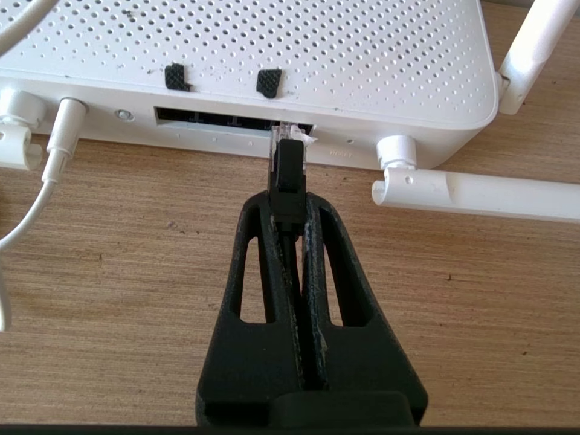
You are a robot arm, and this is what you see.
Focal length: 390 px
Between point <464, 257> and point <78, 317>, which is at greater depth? point <464, 257>
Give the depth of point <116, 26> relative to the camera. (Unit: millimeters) about 126 mm
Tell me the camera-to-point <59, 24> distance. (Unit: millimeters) about 122 mm
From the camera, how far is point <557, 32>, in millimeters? about 136 mm
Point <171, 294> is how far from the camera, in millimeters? about 132 mm
